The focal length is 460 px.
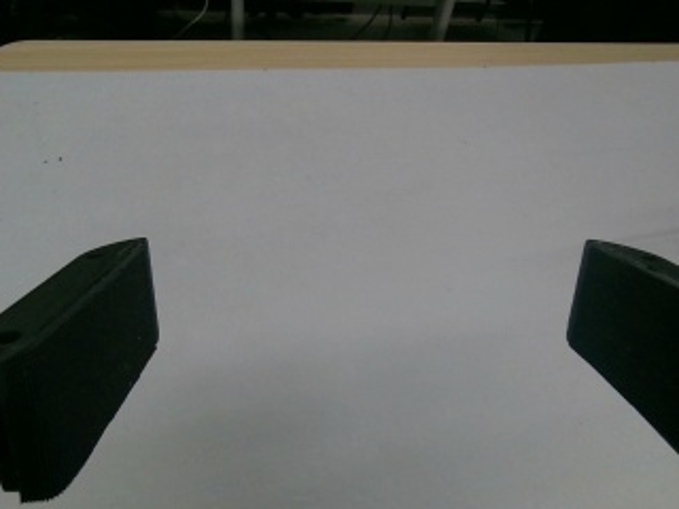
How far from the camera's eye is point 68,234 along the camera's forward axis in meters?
0.226

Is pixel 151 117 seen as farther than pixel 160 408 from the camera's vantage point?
Yes

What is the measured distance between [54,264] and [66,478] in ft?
0.588

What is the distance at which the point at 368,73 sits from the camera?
382 millimetres

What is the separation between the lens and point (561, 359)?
21.5 centimetres

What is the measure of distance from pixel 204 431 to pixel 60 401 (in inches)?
4.69

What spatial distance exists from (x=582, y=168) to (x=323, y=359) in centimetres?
24.4

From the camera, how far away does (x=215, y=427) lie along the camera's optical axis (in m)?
0.172

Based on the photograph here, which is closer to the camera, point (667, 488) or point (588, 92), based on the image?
point (667, 488)

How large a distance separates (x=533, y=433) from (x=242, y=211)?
17.7cm

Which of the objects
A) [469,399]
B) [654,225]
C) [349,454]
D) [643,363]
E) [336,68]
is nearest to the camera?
[643,363]

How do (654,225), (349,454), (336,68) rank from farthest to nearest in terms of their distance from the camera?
(336,68) > (654,225) > (349,454)

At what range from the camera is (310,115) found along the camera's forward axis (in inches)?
12.89

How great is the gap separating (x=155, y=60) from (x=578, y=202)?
350mm

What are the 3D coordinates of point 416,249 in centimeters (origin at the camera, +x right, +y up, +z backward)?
(4.2, 0.3, -25.1)

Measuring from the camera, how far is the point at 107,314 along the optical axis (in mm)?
73

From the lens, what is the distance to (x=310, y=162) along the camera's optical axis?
29.1 centimetres

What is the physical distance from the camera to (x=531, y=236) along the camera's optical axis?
271mm

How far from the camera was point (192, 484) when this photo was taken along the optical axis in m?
0.158

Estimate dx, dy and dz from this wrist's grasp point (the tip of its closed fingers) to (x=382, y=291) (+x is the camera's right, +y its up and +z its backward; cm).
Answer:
(1.3, -1.6, -11.6)

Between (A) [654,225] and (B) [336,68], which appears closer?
(A) [654,225]

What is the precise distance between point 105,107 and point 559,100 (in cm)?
35.8

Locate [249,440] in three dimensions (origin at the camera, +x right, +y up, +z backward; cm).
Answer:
(-3.4, -6.9, -17.1)

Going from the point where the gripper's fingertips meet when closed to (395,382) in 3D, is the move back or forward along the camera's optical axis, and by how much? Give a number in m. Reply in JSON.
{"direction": "forward", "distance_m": 0.083}

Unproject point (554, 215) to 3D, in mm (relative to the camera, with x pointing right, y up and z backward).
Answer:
(134, 24, -287)

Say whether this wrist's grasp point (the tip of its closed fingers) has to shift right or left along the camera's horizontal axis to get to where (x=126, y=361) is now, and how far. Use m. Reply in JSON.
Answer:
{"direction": "left", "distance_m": 0.045}

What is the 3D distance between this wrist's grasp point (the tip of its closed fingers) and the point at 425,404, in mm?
103
